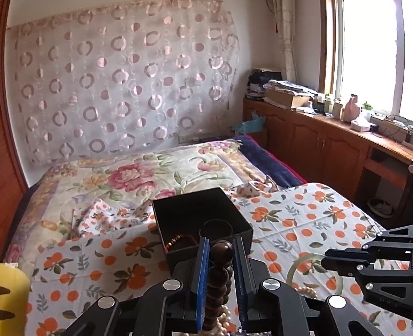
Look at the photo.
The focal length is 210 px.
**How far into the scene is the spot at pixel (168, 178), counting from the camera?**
110.9 centimetres.

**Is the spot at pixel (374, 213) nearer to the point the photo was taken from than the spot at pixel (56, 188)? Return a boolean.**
False

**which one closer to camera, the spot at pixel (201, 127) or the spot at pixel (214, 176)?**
The spot at pixel (214, 176).

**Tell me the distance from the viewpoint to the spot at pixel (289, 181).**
105.3 centimetres.

